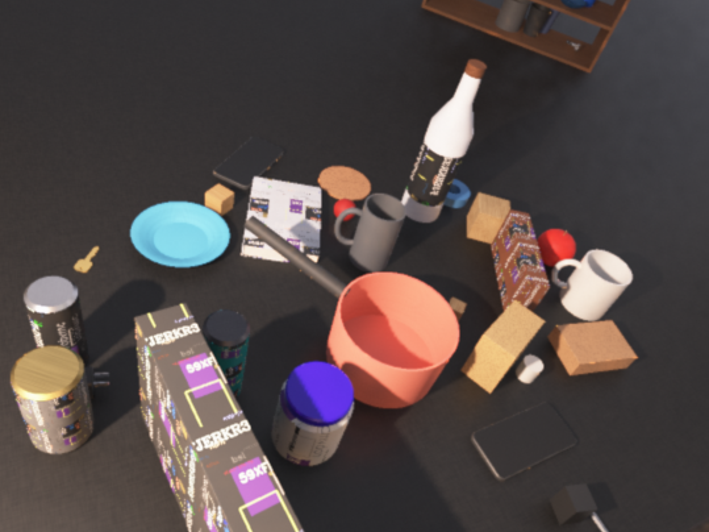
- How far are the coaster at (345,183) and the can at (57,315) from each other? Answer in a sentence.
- As the crow flies, the coaster at (345,183) to the can at (57,315) is 60.9 cm.
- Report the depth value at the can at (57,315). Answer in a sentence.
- The distance from the camera to the can at (57,315) comes out to 62.9 cm.
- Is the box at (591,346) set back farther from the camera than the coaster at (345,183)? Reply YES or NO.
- NO
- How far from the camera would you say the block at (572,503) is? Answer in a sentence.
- The camera is separated from the block at (572,503) by 69.8 cm.
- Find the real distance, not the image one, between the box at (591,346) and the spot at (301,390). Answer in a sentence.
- The distance from the box at (591,346) to the spot at (301,390) is 51.1 cm.
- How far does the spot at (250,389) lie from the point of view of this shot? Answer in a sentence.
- Looking through the camera, the spot at (250,389) is about 75.8 cm away.
